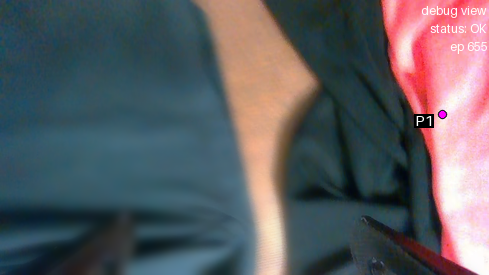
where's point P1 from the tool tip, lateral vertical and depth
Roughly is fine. Shift 15 centimeters to the right, 1 centimeter up and 10 centimeters forward.
